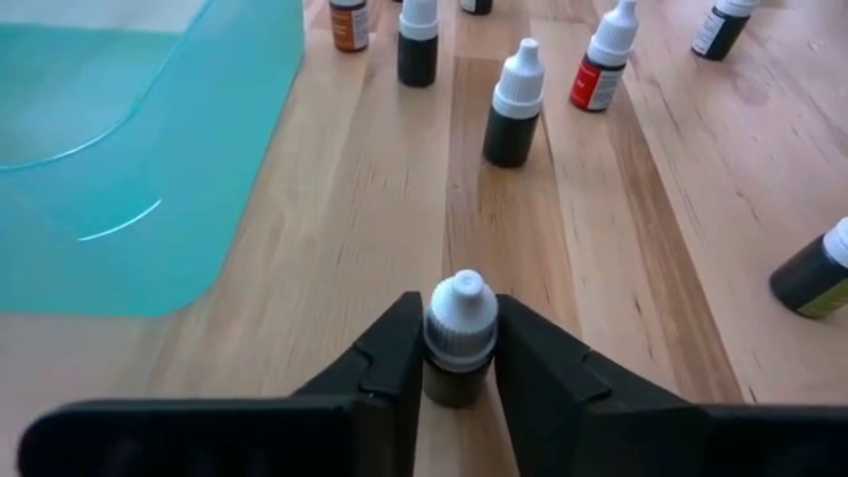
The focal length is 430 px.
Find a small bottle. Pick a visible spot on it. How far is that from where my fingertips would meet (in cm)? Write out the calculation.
Where the fingertips would meet: at (467, 318), depth ~ 11.0 cm
Small bottle: at (611, 45), depth ~ 18.0 cm
Forward = object depth - fingertip depth = 18.0 - 11.0 = 7.0 cm
Right of the fingertips ~ 6.8 cm
Down from the fingertips ~ -10.2 cm
Total distance = sqrt(forward**2 + right**2 + down**2) = sqrt(7.0**2 + 6.8**2 + (-10.2)**2) = 14.1 cm
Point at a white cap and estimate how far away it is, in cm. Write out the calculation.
Location: (517, 100)
Edge pixels: (515, 118), (522, 41)
Apparent size = sqrt((522 - 515)**2 + (118 - 41)**2) = 77 px
Real size ~ 2.6 cm
Distance from the camera = focal length * real size / apparent size = 430 * 2.6 / 77 = 14.5 cm
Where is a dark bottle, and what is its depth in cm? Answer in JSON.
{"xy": [808, 282], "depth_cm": 13.3}
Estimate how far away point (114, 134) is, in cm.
8.2
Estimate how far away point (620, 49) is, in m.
0.180
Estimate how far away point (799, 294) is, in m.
0.136
